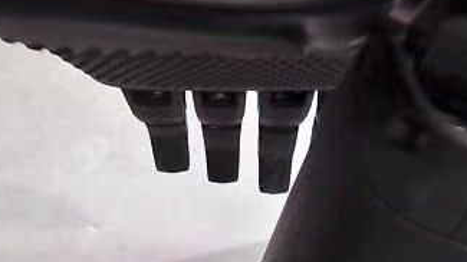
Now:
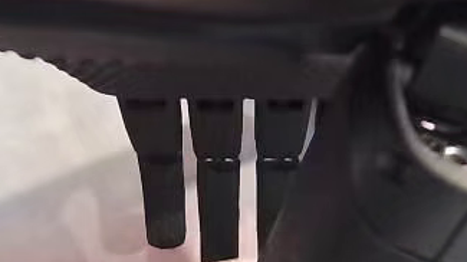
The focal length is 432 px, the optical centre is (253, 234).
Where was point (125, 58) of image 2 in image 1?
on the gripper
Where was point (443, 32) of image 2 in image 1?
on the gripper
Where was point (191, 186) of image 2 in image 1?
moved
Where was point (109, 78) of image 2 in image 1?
on the gripper
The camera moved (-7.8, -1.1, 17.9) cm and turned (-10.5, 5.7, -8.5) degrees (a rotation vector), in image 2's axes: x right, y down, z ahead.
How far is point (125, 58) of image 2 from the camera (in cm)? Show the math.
In image 1: it moves with the camera, so can't triangulate
Estimated depth ≈ 5.0 cm
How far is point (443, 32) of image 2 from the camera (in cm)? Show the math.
In image 1: it moves with the camera, so can't triangulate
Estimated depth ≈ 6.0 cm
